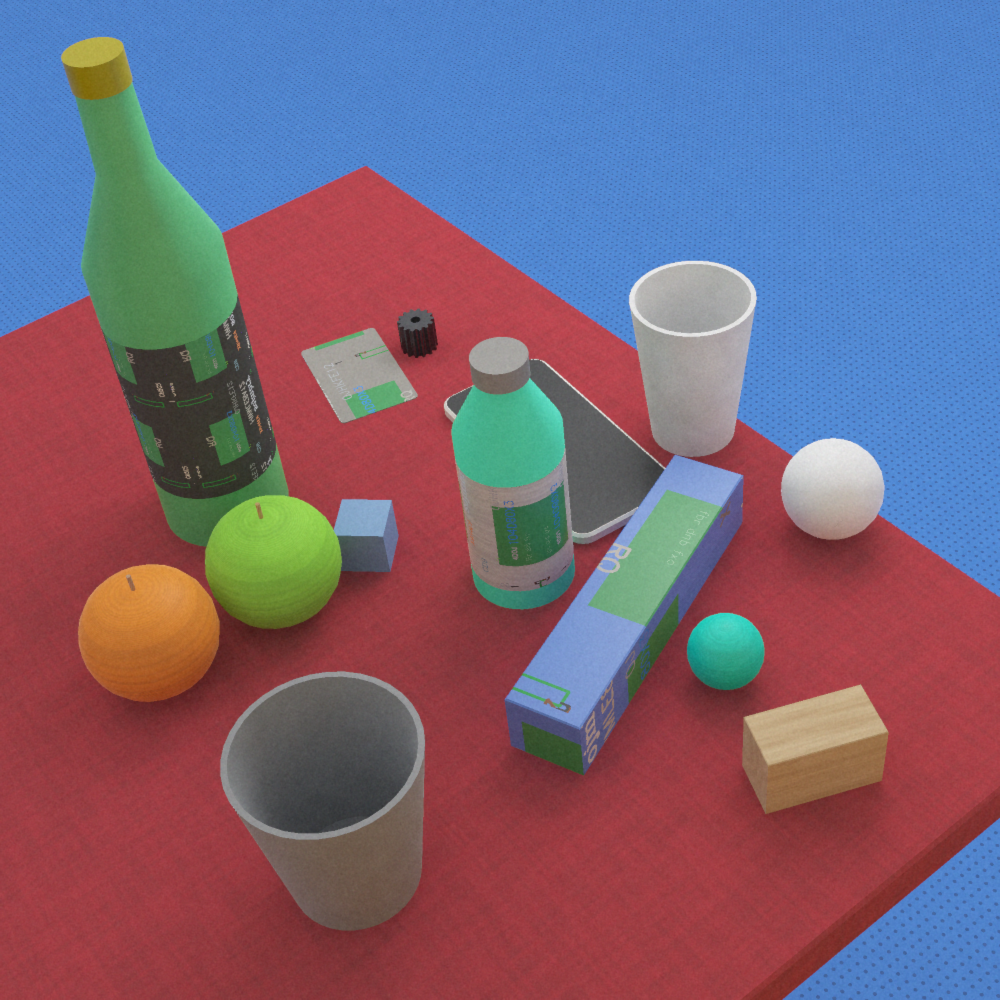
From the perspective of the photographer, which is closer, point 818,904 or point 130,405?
point 818,904

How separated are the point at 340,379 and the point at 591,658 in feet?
1.08

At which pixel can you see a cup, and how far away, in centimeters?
[693,363], 86.4 centimeters

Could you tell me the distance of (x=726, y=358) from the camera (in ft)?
2.84

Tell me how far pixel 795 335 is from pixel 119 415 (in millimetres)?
1197

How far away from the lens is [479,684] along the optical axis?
81.2 centimetres

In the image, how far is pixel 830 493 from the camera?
0.83 m

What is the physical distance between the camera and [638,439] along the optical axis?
37.05 inches

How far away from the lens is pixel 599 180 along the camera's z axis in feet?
7.60

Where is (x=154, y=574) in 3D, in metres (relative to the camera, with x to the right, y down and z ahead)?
(-0.182, 0.039, 0.800)

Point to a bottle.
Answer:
(168, 311)

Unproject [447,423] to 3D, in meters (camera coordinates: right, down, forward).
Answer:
(-0.034, -0.049, 0.969)

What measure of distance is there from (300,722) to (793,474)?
31.1cm

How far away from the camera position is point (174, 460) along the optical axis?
86.0 cm

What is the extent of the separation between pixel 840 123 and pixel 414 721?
1915 mm

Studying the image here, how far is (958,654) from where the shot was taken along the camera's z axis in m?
0.80

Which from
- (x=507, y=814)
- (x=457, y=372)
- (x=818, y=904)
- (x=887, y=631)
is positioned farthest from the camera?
(x=457, y=372)

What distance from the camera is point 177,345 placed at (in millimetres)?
803

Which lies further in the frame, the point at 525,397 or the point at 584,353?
the point at 584,353
